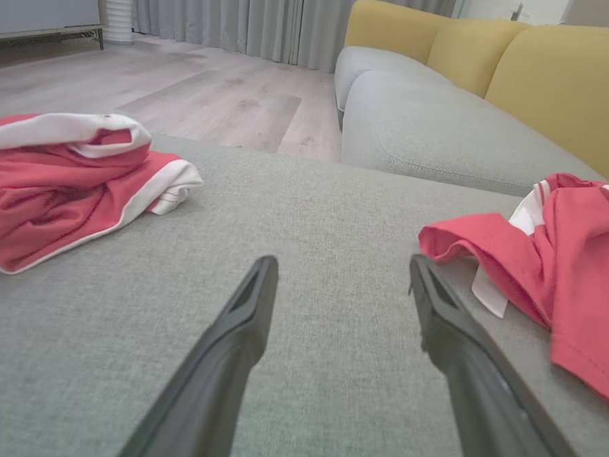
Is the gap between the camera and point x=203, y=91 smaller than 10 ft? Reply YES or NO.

YES

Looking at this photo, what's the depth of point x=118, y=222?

It's 0.8 ft away.

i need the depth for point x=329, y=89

Roughly 8.7 ft from the viewpoint.

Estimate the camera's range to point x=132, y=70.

Roughly 7.0 ft from the viewpoint.

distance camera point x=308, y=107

Estimated at 6.9 ft.

